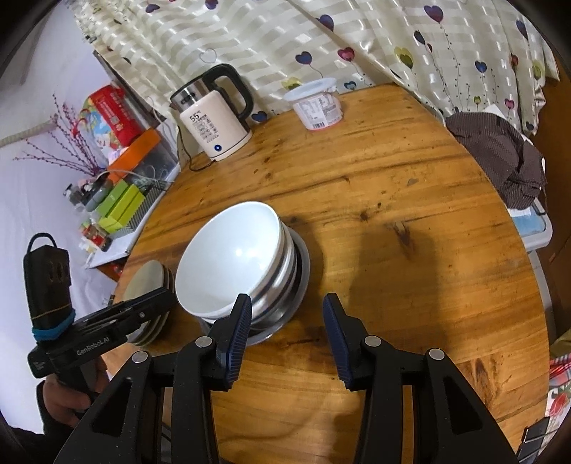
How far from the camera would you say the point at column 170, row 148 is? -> 80.9 centimeters.
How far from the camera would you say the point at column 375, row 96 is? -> 42.0 centimeters.
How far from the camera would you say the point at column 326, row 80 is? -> 35.6 centimeters.
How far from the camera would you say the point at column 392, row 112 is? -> 34.3 centimeters.
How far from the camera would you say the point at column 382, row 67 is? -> 37.8 centimeters.
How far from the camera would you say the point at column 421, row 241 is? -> 18.0 centimeters.
